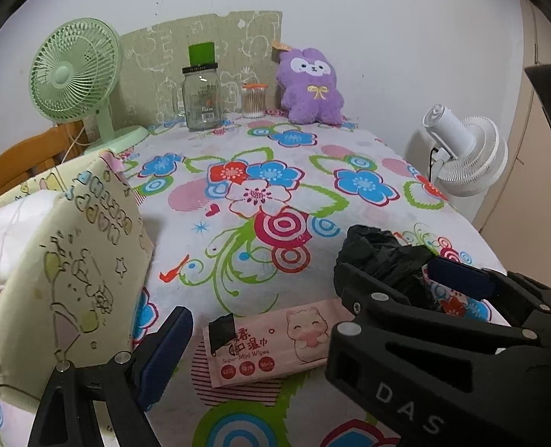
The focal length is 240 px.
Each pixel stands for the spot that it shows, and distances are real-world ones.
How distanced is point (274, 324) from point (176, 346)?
2.34 inches

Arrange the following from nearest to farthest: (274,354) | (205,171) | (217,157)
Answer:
(274,354)
(205,171)
(217,157)

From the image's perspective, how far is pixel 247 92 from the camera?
45.9 centimetres

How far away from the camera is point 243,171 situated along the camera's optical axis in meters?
0.291

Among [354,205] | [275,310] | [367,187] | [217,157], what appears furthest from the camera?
[217,157]

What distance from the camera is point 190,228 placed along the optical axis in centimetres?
20.8

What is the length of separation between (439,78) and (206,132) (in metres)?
0.746

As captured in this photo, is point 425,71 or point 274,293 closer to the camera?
point 274,293

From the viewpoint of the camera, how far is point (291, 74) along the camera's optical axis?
0.437m

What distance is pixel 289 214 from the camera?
0.222m

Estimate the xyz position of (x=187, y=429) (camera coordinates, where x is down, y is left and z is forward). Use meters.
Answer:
(0.109, 0.048, 0.083)

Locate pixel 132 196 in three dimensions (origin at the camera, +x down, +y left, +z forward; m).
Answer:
(-0.022, 0.104, 0.149)

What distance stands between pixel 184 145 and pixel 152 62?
1.019 feet

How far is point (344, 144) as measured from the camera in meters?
0.375

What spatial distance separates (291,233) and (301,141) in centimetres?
23.0

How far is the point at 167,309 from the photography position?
144mm

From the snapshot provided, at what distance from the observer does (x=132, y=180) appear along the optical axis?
0.294 metres

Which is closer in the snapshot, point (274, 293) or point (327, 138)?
point (274, 293)

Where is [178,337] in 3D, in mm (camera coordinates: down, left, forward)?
(50, 44, 90)

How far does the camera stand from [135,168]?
12.74 inches

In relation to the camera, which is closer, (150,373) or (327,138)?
(150,373)

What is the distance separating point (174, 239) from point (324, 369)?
6.31 inches

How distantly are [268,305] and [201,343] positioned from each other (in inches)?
2.01
